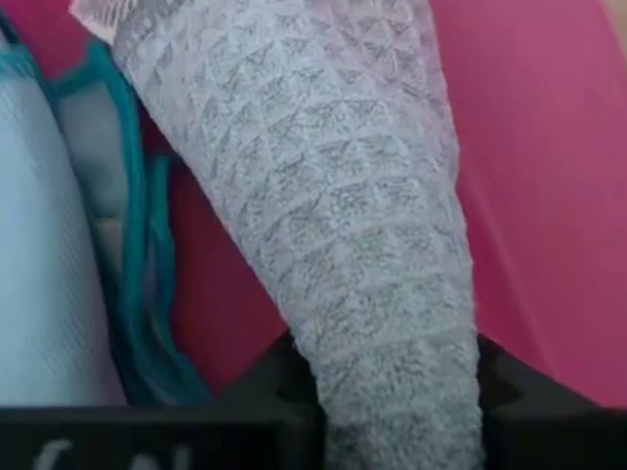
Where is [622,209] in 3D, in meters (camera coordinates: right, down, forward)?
(0.098, -0.008, 0.141)

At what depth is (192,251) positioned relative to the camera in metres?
0.136

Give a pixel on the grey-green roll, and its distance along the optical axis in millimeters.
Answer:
(398,378), 68 millimeters

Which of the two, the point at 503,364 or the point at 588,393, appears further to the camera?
the point at 588,393

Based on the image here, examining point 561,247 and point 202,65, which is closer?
point 202,65

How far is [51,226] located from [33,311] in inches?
0.77

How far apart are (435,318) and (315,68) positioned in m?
0.046

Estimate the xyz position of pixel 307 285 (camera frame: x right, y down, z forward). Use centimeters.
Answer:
(-0.1, 0.8, 7.5)

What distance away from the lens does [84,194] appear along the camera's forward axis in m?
0.125

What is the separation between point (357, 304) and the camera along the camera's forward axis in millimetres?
72

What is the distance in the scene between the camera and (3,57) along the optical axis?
0.338ft

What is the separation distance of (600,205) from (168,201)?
133 mm

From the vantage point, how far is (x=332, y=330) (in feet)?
0.239

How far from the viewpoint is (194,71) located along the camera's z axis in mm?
86

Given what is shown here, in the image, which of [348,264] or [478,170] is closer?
[348,264]

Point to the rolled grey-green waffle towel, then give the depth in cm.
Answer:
(322, 188), 7.5 cm

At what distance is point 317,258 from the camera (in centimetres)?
7.5

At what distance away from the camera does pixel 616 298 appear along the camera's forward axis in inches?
5.61

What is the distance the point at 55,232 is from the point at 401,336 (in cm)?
8.3
